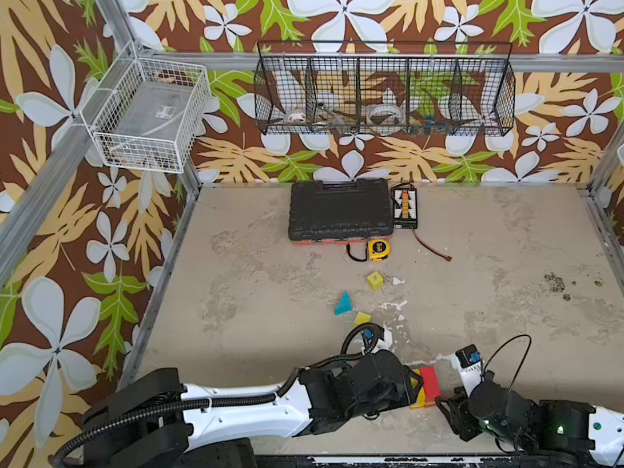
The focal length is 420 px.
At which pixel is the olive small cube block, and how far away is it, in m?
(376, 280), 0.995 m
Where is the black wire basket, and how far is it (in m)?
(360, 87), 0.983 m
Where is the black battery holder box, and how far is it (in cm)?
(405, 200), 117.8 cm
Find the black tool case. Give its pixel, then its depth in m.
(341, 210), 1.137 m
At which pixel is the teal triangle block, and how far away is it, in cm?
(345, 305), 98.1 cm
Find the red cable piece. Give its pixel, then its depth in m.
(425, 246), 1.093 m
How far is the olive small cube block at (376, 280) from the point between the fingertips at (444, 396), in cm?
30.3
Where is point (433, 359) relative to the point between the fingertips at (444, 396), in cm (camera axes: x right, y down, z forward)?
-0.7, -4.1, 9.9
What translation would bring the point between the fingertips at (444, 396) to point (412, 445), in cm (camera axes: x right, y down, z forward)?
-6.1, 9.2, -0.5
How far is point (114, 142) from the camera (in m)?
0.77
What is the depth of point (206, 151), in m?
1.17
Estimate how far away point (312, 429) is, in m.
0.59
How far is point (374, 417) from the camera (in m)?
0.69
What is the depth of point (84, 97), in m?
0.79
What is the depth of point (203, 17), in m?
0.89
